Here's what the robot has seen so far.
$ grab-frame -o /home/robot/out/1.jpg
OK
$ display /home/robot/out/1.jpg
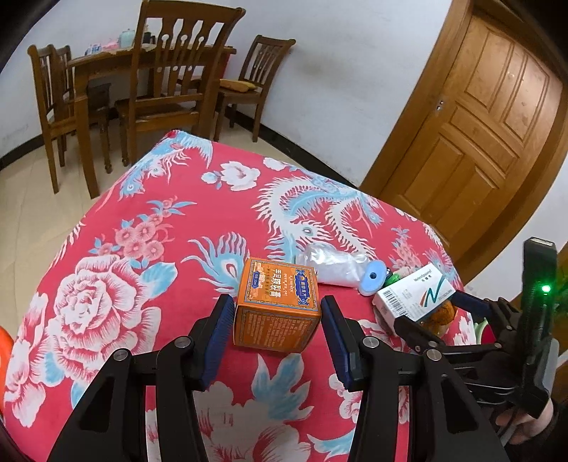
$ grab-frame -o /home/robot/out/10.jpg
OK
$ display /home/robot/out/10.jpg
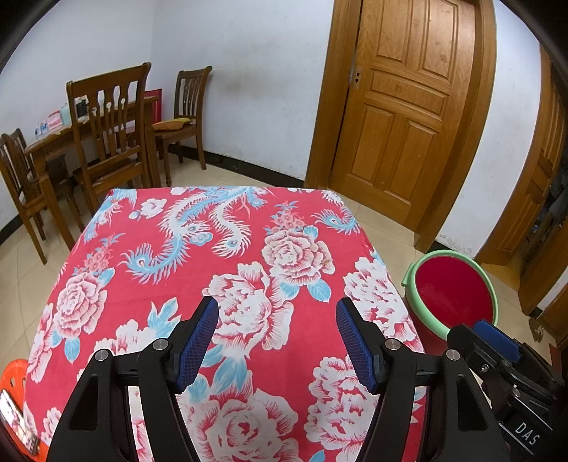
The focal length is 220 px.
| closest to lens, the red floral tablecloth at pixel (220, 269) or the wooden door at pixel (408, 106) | red floral tablecloth |
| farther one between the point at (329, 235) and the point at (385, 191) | point at (385, 191) |
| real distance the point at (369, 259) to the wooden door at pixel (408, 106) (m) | 1.316 |
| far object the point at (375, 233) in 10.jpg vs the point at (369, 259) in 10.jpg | point at (375, 233) in 10.jpg |
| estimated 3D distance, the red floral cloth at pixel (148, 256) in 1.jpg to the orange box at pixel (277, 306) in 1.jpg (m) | 0.133 |
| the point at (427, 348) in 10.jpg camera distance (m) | 0.310 |
